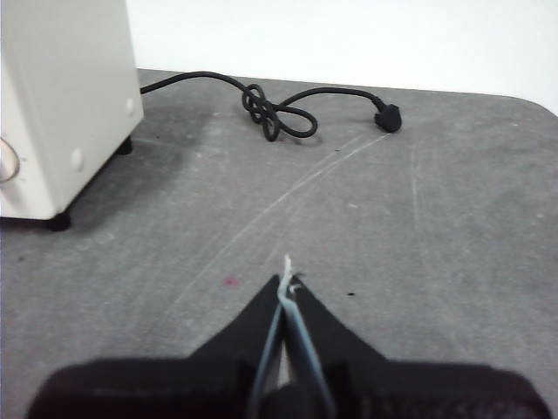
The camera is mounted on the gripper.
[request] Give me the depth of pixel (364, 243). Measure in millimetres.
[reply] 337 millimetres
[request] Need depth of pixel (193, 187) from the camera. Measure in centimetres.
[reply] 40 centimetres
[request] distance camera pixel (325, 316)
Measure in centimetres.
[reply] 10 centimetres
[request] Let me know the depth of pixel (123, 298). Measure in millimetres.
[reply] 270 millimetres
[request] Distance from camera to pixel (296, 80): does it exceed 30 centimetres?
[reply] yes
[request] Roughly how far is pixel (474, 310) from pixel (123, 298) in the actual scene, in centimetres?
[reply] 25 centimetres
